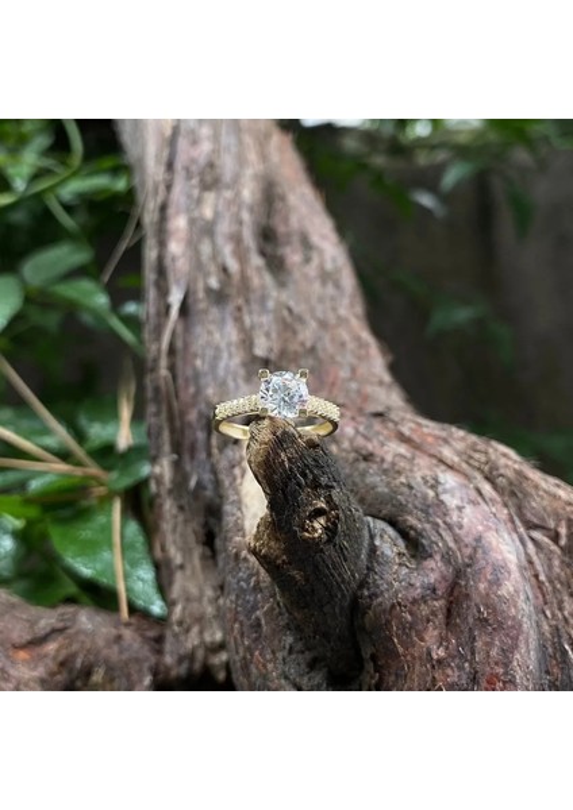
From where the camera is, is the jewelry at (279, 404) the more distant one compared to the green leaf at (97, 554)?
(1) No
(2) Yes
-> (1)
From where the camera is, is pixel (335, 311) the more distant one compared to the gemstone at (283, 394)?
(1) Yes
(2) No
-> (1)
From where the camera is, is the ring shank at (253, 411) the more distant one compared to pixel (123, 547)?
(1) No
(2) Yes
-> (1)
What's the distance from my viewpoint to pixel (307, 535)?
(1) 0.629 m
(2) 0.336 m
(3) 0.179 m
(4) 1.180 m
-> (3)
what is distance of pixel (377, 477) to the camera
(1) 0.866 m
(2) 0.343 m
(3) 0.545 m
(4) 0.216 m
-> (4)
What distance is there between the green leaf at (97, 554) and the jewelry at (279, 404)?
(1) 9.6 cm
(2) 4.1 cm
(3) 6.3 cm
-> (3)
